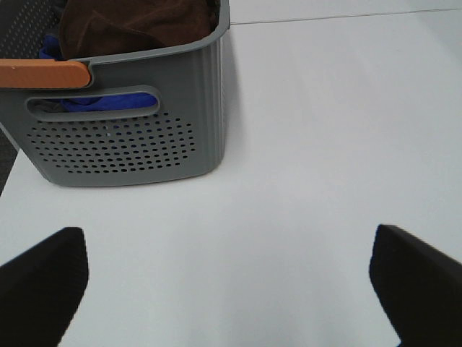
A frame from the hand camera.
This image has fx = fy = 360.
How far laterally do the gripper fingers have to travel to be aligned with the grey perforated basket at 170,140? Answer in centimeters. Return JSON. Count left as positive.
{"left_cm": 6.1}
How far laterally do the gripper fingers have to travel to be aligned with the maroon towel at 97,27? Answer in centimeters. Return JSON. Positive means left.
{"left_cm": 16.0}
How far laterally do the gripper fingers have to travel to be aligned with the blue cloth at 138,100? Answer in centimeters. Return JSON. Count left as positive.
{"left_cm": 8.3}
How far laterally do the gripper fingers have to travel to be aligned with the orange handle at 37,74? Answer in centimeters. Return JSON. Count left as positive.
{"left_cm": 15.6}
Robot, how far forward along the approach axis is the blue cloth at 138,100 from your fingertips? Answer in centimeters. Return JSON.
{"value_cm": 23.5}
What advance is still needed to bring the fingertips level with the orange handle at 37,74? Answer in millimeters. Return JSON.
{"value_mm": 203}
